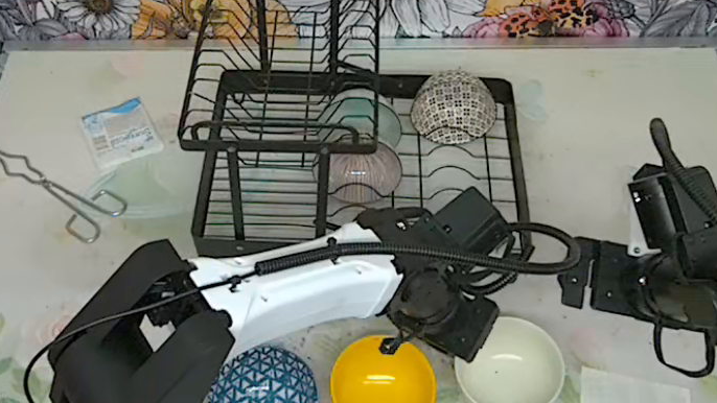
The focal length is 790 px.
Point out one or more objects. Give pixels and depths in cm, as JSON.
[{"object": "brown patterned ceramic bowl", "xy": [450, 107], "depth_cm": 112.0}, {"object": "mint green ceramic bowl", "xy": [363, 116], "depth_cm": 81.8}, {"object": "metal wire tongs", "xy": [84, 211], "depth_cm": 104.8}]
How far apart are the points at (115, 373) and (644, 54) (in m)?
1.005
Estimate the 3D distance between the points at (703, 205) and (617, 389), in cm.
40.8
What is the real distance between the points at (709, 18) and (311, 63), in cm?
70.1
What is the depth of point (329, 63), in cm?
108.6
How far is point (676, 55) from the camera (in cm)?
124.3
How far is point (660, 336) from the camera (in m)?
0.710
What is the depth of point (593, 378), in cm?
90.4
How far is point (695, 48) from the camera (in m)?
1.274
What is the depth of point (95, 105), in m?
1.160
